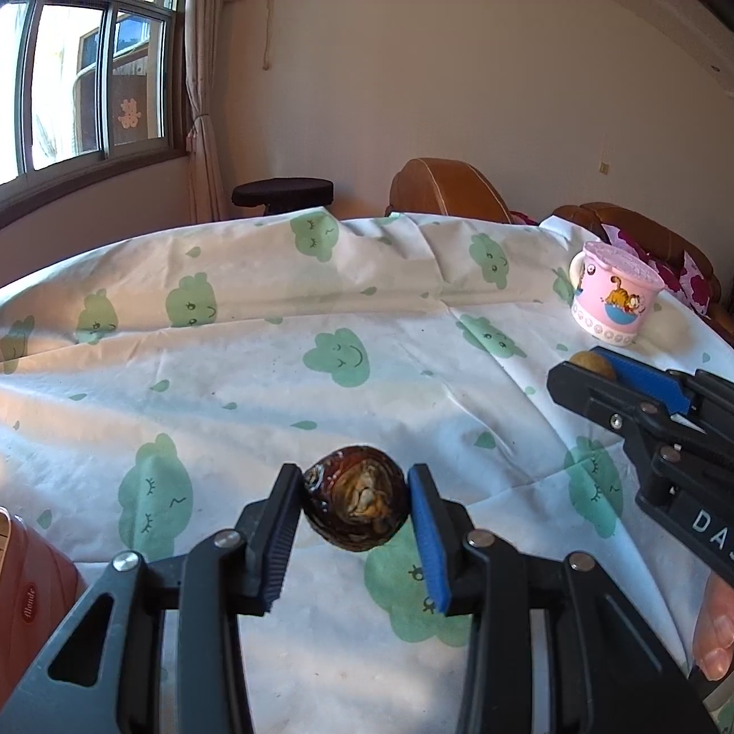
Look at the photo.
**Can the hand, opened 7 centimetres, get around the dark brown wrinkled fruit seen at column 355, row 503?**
Yes

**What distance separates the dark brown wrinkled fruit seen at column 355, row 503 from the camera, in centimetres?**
10.1 centimetres.

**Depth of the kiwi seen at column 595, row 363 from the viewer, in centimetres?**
I'd estimate 12.1 centimetres.

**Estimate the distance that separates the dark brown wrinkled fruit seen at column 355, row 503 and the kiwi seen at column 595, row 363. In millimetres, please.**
It's about 114 millimetres.

